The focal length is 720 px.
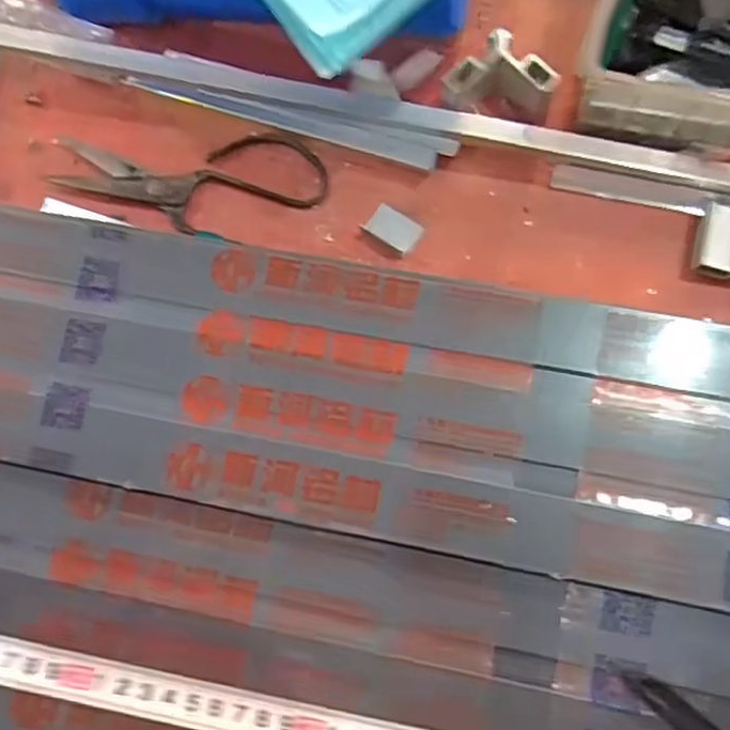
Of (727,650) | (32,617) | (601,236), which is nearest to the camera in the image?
(727,650)

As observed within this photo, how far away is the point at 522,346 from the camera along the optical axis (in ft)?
1.23

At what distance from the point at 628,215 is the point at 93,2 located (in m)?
0.39

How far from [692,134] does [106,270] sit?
0.35m

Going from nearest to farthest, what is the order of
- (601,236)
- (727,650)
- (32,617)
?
1. (727,650)
2. (32,617)
3. (601,236)

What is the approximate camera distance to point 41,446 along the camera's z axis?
0.38 m

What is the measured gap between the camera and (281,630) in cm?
35.7

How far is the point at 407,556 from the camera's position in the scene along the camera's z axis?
1.188 feet

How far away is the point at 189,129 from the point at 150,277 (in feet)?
0.54

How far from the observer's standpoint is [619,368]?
0.37 meters

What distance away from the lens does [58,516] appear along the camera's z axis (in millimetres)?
382

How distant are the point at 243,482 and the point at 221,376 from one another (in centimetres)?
5.6

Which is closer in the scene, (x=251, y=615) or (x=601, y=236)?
(x=251, y=615)

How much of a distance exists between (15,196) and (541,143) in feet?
1.22

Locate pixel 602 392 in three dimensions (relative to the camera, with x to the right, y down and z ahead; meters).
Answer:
(0.120, 0.014, 0.367)

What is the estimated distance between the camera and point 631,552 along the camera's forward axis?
347 mm

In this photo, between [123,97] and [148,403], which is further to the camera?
[123,97]

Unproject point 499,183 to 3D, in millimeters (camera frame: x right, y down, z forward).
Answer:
(89, -121, 480)

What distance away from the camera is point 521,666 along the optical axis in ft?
1.15

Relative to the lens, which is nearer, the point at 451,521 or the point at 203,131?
the point at 451,521

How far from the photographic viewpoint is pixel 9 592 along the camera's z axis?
1.244 feet

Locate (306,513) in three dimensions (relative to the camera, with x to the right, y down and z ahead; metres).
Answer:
(-0.030, 0.075, 0.365)

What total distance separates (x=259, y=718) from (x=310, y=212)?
30.9 cm
